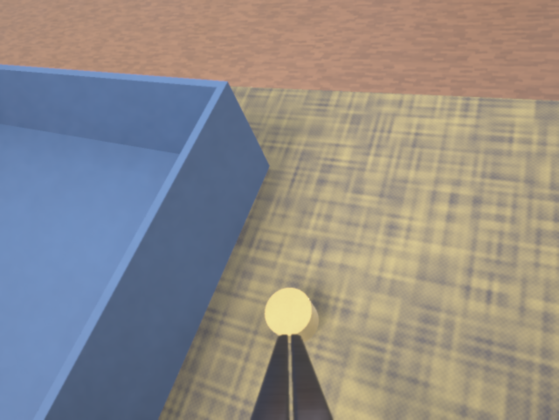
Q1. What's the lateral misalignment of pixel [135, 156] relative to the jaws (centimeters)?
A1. left: 10.5

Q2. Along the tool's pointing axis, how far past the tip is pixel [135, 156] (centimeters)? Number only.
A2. 14.2

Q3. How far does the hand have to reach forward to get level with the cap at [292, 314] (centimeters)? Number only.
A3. 2.6

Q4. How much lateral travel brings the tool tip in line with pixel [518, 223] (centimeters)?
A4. right: 10.9

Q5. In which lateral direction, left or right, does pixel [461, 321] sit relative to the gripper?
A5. right

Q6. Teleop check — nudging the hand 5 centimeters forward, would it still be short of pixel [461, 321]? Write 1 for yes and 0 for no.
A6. 0

